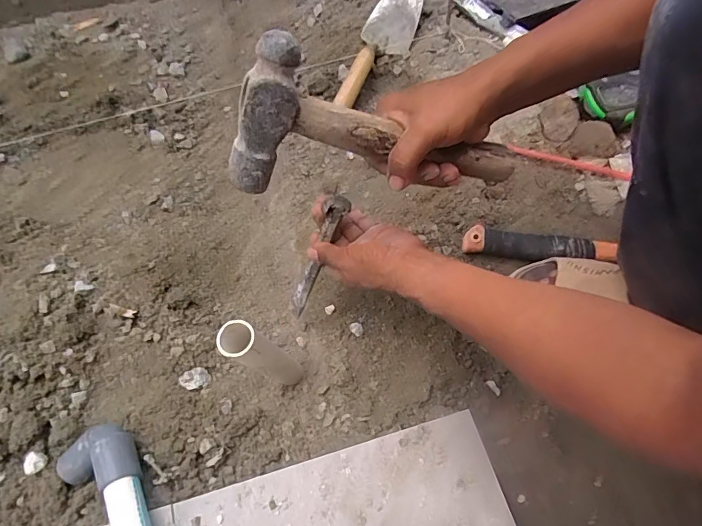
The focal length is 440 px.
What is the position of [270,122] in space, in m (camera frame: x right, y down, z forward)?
(-0.058, -0.101, 0.323)

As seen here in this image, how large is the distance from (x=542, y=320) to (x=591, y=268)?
25.5cm

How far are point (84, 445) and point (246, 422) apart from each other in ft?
0.53

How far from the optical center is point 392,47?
2.573 ft

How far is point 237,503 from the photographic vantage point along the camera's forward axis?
1.429ft

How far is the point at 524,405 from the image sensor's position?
51.4 cm

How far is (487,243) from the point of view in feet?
1.91

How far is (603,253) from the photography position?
56.5cm

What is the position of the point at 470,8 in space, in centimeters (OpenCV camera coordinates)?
(21.5, -45.8, 80.5)

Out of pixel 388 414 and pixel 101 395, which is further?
pixel 101 395

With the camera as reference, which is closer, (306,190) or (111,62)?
(306,190)

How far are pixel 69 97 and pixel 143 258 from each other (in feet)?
1.37

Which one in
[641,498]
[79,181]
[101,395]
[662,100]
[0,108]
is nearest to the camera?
[662,100]

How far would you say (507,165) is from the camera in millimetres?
415

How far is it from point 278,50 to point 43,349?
458 millimetres

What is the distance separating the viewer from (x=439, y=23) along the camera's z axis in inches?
31.06

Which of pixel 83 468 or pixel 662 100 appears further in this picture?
pixel 83 468

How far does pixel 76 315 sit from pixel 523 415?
1.761ft

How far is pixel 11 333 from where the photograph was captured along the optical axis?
52.9 cm

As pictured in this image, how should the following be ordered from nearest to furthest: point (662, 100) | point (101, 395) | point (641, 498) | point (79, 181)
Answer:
1. point (662, 100)
2. point (641, 498)
3. point (101, 395)
4. point (79, 181)

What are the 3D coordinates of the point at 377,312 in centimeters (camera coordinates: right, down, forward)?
(3.4, 6.4, 56.6)

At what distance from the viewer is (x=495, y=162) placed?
1.341ft

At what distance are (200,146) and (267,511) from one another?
55.8cm
